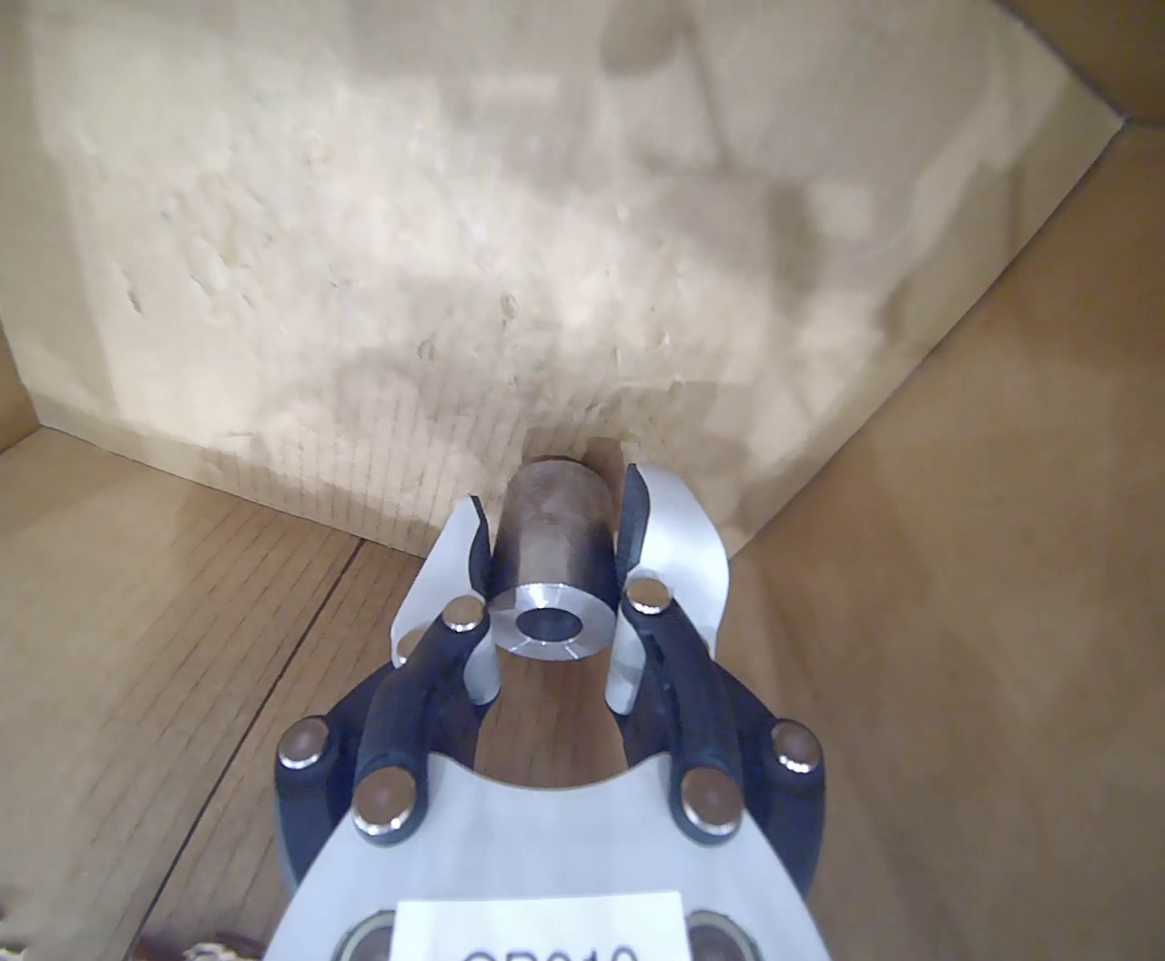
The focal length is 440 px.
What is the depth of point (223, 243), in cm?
12.0
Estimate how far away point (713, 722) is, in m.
0.066
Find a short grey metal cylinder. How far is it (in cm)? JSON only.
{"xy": [552, 579], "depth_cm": 10.5}
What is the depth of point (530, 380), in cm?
13.8
